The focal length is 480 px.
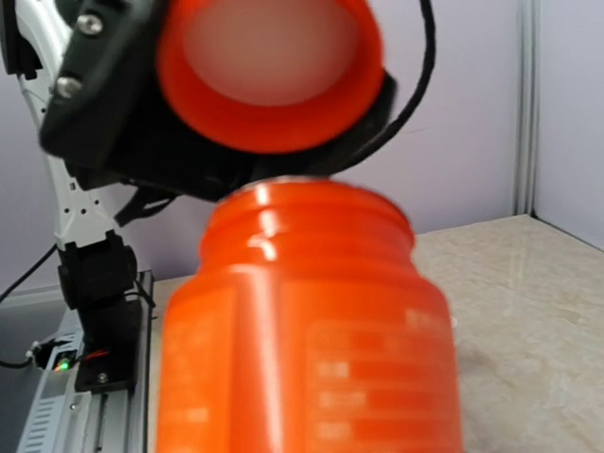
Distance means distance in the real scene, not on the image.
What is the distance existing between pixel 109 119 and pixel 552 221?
0.95 m

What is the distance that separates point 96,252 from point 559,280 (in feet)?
2.02

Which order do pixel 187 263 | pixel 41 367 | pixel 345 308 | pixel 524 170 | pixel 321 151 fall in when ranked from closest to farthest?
pixel 345 308
pixel 321 151
pixel 41 367
pixel 187 263
pixel 524 170

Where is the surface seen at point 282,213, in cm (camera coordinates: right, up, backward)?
(-0.2, 0.2, -7.1)

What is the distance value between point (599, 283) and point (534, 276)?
0.10 meters

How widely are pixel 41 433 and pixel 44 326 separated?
24.3cm

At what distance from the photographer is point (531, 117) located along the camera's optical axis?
0.87m

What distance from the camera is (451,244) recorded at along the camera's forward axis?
791 mm

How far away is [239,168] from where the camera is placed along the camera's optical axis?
17.4cm

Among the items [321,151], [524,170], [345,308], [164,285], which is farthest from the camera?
[524,170]

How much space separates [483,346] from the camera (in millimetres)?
518

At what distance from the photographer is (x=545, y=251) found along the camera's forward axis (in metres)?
0.73

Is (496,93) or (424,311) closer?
(424,311)

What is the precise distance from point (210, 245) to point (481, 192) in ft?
3.05

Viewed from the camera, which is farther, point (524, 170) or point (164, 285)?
point (524, 170)

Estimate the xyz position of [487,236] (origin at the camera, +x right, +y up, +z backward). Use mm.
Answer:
(333, -17, -810)

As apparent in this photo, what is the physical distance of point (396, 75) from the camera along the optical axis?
796mm

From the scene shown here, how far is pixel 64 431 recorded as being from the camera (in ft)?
1.42

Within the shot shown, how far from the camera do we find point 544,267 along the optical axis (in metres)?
0.68

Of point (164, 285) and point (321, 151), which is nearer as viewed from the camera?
point (321, 151)

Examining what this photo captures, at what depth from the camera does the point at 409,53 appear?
0.79 m

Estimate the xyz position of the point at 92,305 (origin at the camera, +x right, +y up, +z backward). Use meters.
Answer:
(-0.239, -0.092, -0.534)

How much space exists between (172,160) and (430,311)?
116 mm
